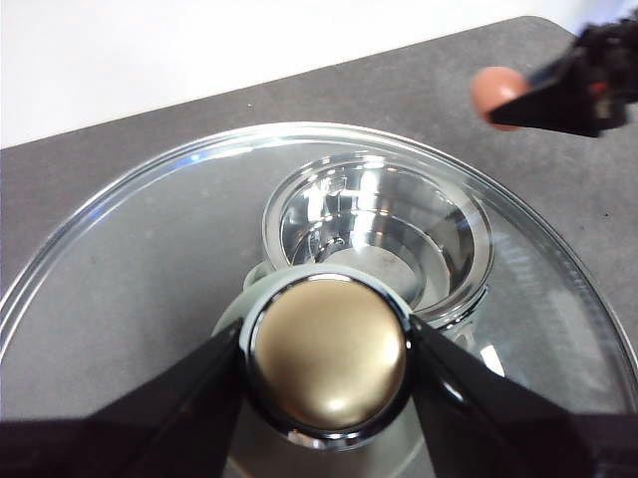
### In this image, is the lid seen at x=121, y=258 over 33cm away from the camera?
Yes

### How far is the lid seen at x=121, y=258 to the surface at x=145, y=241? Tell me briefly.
Roughly 3.7cm in a straight line.

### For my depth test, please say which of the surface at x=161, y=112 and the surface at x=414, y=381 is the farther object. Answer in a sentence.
The surface at x=161, y=112 is further away.

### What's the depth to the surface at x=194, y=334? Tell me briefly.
Estimated at 53.3cm.

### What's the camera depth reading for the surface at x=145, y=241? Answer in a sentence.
Its depth is about 61.6cm.

